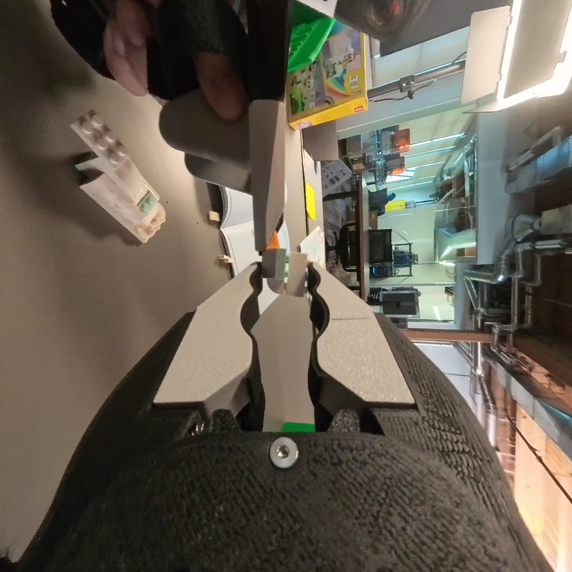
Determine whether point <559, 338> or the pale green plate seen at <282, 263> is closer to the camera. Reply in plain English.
The pale green plate seen at <282, 263>, by the look of it.
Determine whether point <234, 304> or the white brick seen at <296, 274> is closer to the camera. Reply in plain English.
Point <234, 304>, by the look of it.
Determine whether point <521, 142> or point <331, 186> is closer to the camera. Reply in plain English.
Point <331, 186>, by the look of it.
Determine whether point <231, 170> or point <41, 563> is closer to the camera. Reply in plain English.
Point <41, 563>, by the look of it.
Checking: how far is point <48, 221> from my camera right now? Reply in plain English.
128 mm from the camera.
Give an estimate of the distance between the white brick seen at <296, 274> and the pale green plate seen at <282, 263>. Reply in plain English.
Straight line: 12 mm.
